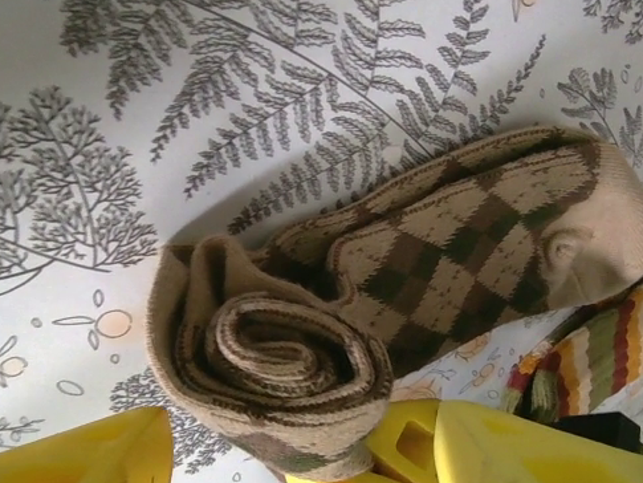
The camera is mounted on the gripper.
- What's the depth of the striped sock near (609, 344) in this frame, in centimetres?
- 26.5 cm.
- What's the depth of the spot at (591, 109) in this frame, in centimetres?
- 18.4 cm.
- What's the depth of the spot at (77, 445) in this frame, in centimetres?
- 7.4 cm.
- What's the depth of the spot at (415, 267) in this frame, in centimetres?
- 16.3 cm.
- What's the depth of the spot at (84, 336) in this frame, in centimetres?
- 12.9 cm.
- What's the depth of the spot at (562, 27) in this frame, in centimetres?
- 15.7 cm.
